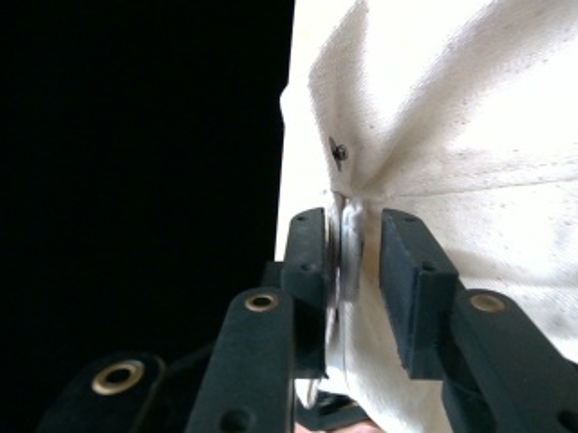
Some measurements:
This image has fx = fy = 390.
Would you say pixel x=40, y=192 sits under 210 centimeters away from the camera?
Yes
For this image, determine the depth of pixel x=262, y=33.
About 109.0 centimeters
What is the depth value of pixel x=217, y=197?
About 110.1 centimeters
Could you estimate how far pixel x=201, y=168 is from the camera?
About 108.1 centimeters
I want to know how far pixel x=60, y=163 is from the camera.
About 97.4 centimeters
